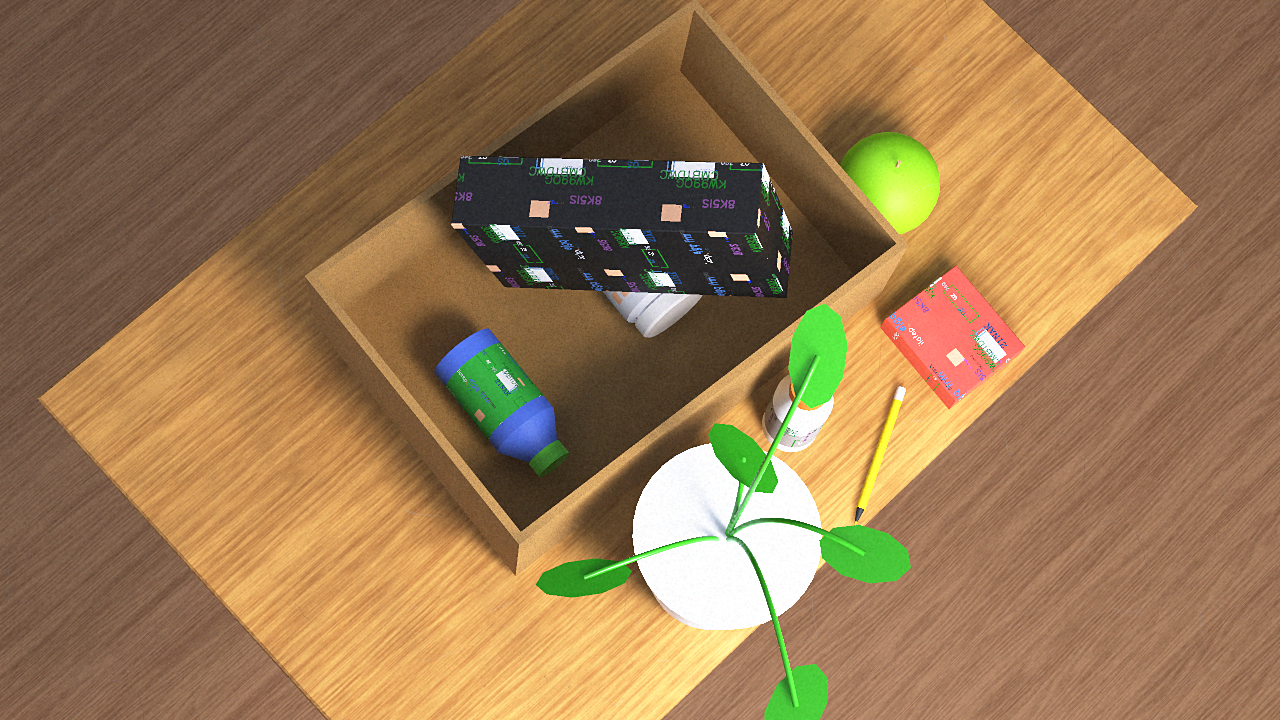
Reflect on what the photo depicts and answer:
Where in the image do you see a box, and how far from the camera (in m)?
[625, 225], 1.562 m

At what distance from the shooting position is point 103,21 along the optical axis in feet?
9.229

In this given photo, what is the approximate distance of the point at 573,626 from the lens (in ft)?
5.548

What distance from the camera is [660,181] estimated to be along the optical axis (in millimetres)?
1566

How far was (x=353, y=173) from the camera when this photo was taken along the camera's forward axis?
178.4cm

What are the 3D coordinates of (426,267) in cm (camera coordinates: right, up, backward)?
(-17.3, 7.5, -176.2)

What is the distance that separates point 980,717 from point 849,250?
104.9 centimetres

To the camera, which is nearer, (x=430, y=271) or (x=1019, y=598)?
(x=430, y=271)

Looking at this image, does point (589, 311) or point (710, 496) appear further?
point (589, 311)

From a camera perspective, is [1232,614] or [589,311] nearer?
[589,311]

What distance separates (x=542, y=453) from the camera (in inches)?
66.22

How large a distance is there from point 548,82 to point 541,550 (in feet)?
1.325

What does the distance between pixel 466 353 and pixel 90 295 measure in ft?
3.809

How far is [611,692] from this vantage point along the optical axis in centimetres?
167.9

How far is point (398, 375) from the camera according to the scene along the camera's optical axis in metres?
1.735

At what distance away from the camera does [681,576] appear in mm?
1581

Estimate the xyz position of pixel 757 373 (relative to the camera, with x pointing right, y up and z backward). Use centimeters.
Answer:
(9.1, -1.0, -168.7)

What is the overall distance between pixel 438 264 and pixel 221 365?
191 mm
